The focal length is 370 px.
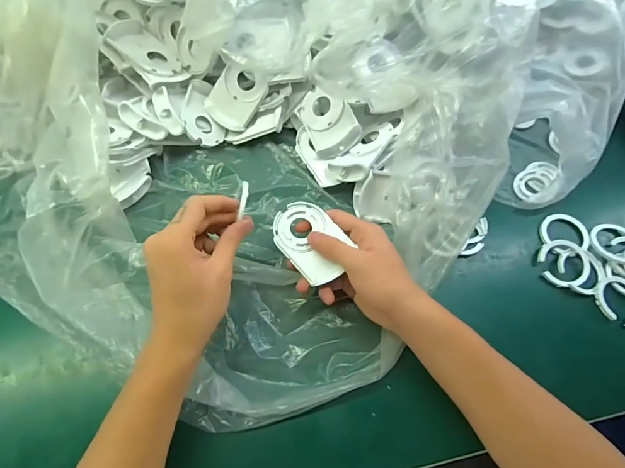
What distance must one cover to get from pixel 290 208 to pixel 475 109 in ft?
0.713

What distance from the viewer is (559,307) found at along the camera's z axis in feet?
1.308

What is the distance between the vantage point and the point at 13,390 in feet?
1.091

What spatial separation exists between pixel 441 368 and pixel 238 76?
1.254ft

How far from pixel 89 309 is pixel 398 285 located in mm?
281

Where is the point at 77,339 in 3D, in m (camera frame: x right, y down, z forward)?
(-0.228, 0.102, 0.349)

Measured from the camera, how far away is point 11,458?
0.312 meters

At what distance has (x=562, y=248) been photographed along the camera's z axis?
1.367 feet

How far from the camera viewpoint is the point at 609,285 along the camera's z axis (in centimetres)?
40.5

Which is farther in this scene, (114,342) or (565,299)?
(565,299)

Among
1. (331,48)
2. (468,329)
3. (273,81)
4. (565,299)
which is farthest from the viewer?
(273,81)

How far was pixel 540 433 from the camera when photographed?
11.42 inches

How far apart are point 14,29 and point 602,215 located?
2.233ft

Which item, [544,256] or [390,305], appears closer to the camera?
[390,305]

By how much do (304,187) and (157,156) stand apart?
182 mm

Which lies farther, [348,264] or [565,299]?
[565,299]

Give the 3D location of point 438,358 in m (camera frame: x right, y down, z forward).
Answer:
(0.107, 0.106, 0.321)

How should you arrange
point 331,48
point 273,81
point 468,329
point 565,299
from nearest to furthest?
point 468,329 < point 331,48 < point 565,299 < point 273,81

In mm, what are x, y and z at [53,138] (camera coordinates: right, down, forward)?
(-270, -99, 375)

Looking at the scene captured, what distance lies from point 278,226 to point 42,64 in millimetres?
309

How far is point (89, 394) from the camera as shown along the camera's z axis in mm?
333

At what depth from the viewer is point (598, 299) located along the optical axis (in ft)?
1.289

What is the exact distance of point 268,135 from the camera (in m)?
0.460
